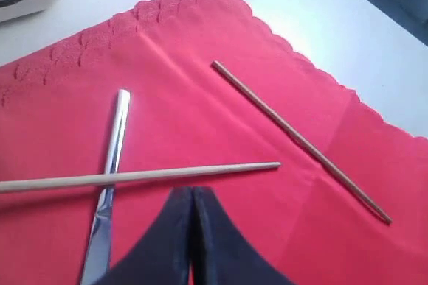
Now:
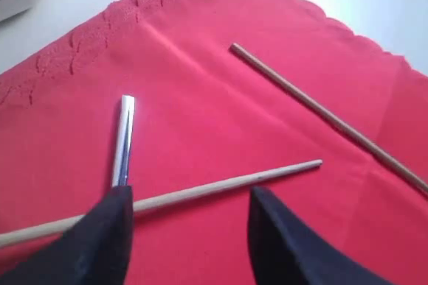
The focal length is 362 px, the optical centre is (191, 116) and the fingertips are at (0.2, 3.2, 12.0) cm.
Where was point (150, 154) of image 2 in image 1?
[140, 139]
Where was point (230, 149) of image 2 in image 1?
[206, 144]
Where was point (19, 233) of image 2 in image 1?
[32, 182]
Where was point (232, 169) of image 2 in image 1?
[206, 159]
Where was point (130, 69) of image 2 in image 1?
[127, 69]
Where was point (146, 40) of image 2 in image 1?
[143, 47]
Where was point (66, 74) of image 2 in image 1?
[75, 66]
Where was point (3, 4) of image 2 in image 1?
[26, 2]
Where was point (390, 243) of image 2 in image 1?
[331, 235]
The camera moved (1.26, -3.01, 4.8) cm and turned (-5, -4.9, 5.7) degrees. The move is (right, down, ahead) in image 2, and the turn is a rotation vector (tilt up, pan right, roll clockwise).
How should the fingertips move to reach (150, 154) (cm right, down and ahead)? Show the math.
In image 1: (140, 139)
Lens distortion: small
Without the rotation = (140, 139) rotated by (5, 4.9, -5.7) degrees = (172, 111)
Disparity in y = 111 - 154 = -43 px
Pixels from centre = 111 - 116 = -5 px
Depth = (focal length * move down - pixels from centre * move ahead) / disparity = (362 * (-3.01) - (-5) * 4.8) / (-43) = (-1089.62 - (-24)) / (-43) = -1065.62 / (-43) = 24.8 cm
Right of the camera = (x - centre x) * depth / focal length = (150 - 191) * 24.8 / 362 = -2.8 cm
Down from the camera = (y - centre y) * depth / focal length = (154 - 116) * 24.8 / 362 = 2.6 cm
From the fingertips = (right, down, depth) - fingertips = (-2.8, 2.6, 24.8) - (0.2, 3.2, 12.0) = (-3.0, -0.6, 12.8) cm
Between the fingers? no
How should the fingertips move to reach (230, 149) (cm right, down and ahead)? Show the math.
In image 1: (206, 144)
Lens distortion: small
Without the rotation = (206, 144) rotated by (5, 4.9, -5.7) degrees = (238, 109)
Disparity in y = 109 - 149 = -40 px
Pixels from centre = 109 - 116 = -7 px
Depth = (focal length * move down - pixels from centre * move ahead) / disparity = (362 * (-3.01) - (-7) * 4.8) / (-40) = (-1089.62 - (-33.6)) / (-40) = -1056.02 / (-40) = 26.4 cm
Right of the camera = (x - centre x) * depth / focal length = (230 - 191) * 26.4 / 362 = 2.8 cm
Down from the camera = (y - centre y) * depth / focal length = (149 - 116) * 26.4 / 362 = 2.4 cm
From the fingertips = (right, down, depth) - fingertips = (2.8, 2.4, 26.4) - (0.2, 3.2, 12.0) = (2.6, -0.8, 14.4) cm
Between the fingers? no
